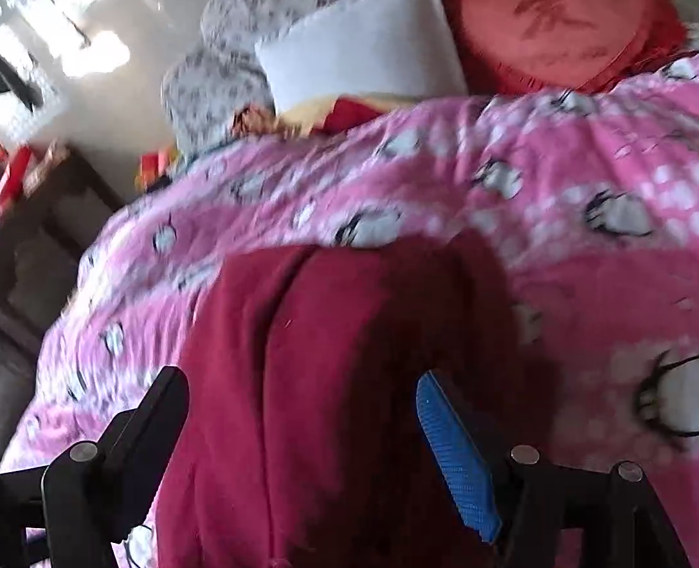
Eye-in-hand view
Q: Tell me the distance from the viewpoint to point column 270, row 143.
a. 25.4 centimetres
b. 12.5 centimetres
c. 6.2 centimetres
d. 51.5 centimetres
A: d.
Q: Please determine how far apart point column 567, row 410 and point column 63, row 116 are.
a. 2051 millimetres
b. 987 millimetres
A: a.
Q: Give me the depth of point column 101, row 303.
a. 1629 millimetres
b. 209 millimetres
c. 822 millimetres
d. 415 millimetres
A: d.
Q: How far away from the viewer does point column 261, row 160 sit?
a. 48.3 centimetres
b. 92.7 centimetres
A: a.
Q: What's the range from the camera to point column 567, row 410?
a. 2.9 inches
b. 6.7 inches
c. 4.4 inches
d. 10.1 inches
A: b.
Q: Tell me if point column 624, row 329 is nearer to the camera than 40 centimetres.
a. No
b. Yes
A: b.
